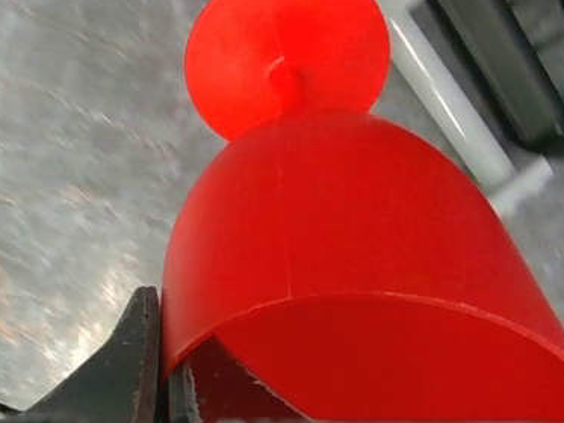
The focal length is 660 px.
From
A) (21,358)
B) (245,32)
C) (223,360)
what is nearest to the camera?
(223,360)

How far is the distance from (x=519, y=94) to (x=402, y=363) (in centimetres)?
21.2

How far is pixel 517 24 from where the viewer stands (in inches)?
12.35

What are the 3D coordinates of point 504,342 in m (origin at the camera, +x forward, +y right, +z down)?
(0.135, 0.042, 0.025)

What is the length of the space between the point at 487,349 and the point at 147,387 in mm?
78

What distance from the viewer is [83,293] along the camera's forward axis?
32.2 cm

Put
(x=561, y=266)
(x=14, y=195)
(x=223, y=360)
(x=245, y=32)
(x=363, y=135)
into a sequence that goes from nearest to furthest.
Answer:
(x=223, y=360)
(x=363, y=135)
(x=245, y=32)
(x=14, y=195)
(x=561, y=266)

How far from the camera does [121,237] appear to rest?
12.57 inches

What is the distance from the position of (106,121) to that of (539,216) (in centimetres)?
22.9

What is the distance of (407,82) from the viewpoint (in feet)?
1.085

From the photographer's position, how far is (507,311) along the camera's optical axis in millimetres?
102

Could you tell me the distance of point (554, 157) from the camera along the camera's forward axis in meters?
0.338

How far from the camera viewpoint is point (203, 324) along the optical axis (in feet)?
0.327

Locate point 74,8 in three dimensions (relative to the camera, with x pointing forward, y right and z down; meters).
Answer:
(0.288, -0.094, -0.093)

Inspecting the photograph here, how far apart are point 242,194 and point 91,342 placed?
0.238m

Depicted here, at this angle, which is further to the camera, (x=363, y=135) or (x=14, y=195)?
(x=14, y=195)

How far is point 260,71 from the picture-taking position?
237 mm

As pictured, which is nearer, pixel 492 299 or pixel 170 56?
pixel 492 299

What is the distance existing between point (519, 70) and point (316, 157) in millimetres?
225

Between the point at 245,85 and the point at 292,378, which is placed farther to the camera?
the point at 245,85

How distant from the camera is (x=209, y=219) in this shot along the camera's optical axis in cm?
12.1

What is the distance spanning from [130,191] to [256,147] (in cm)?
19.5

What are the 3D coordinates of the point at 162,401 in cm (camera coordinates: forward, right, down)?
(8.9, -1.7, 2.6)
